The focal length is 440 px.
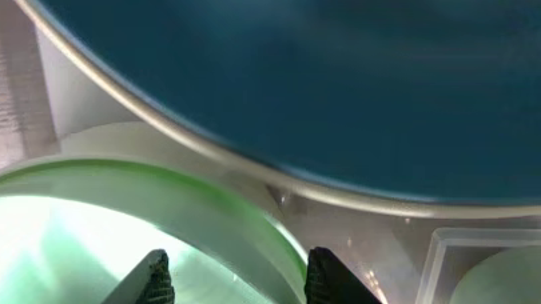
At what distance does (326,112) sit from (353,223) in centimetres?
8.8

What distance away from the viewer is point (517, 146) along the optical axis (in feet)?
0.33

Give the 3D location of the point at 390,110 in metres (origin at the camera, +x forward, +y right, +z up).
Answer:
(0.109, 0.030, 0.011)

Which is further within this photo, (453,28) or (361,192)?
(453,28)

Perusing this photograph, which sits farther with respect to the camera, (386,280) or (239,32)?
(386,280)

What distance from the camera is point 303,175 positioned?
0.09 m

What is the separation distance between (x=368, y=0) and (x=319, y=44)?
0.02m

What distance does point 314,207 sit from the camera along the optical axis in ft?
0.58

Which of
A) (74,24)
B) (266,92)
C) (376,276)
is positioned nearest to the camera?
(74,24)

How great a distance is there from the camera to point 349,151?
99mm

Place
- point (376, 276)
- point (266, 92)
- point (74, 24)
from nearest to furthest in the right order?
point (74, 24) → point (266, 92) → point (376, 276)

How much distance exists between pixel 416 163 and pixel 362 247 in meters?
0.10

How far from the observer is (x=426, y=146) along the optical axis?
103 millimetres

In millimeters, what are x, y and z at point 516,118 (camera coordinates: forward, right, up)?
(105, 58, 8)

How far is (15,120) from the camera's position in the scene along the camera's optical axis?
0.15 m

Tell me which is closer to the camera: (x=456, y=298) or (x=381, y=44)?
(x=381, y=44)

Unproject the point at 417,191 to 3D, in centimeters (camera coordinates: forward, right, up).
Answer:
(9.5, 3.1, -0.8)

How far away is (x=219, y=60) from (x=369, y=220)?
10.7 centimetres

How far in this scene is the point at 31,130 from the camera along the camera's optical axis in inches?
6.19

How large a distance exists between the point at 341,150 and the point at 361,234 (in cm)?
9.4

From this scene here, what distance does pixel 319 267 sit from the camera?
0.09 m

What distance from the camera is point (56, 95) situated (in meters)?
0.15

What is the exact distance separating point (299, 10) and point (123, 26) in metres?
0.05
